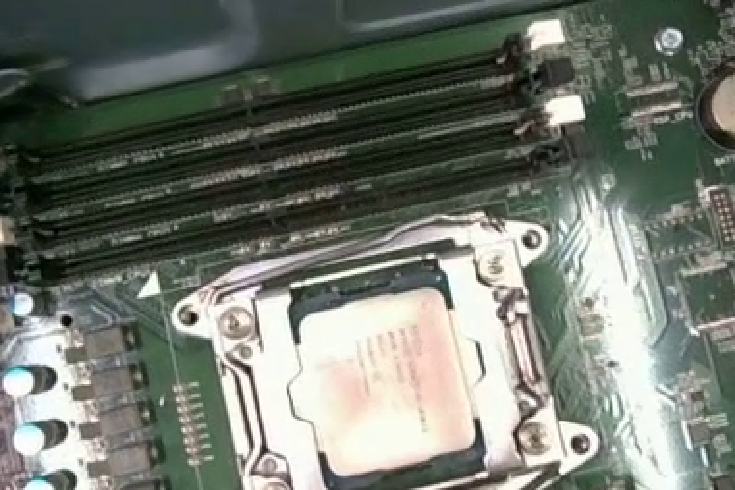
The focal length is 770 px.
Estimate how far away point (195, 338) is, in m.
0.203
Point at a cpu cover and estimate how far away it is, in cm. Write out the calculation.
Location: (504, 328)
Edges: (231, 418), (540, 343)
Apparent size = sqrt((540 - 231)^2 + (418 - 343)^2) = 318 px
Physical size: about 8.3 cm
Distance from the camera = focal length * physical size / apparent size = 770 * 8.3 / 318 = 20.1 cm
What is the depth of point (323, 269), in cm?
20.3
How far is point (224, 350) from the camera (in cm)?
19.8
